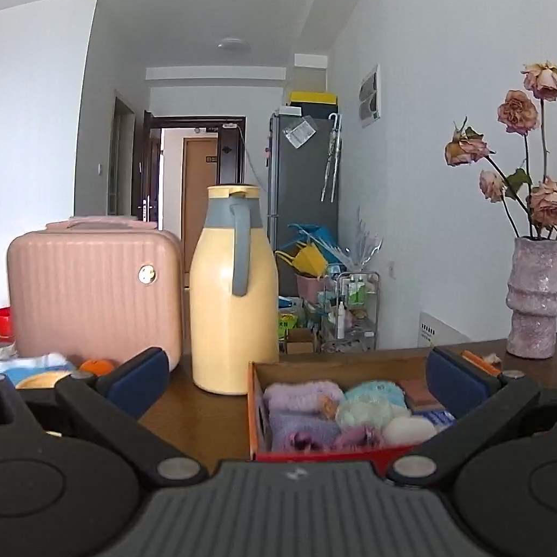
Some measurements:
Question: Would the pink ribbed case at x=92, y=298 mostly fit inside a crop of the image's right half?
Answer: No

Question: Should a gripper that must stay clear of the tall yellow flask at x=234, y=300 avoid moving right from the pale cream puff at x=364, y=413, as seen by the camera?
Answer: No

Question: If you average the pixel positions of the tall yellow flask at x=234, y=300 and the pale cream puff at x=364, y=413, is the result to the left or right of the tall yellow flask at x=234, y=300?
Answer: Right

